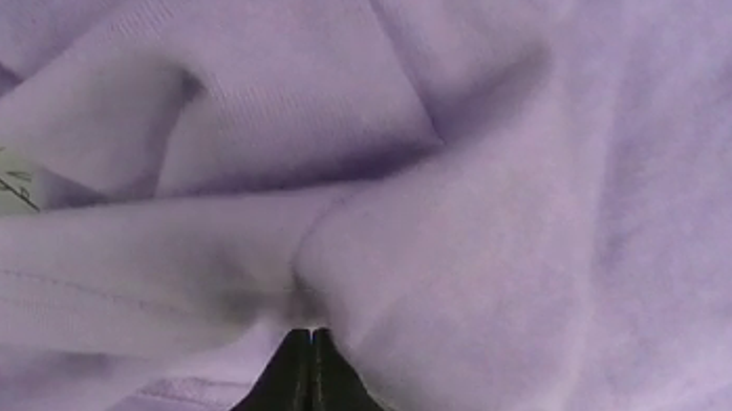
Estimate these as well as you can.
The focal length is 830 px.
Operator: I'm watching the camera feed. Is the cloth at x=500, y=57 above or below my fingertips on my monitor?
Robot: above
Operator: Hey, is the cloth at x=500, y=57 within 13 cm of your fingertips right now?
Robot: yes
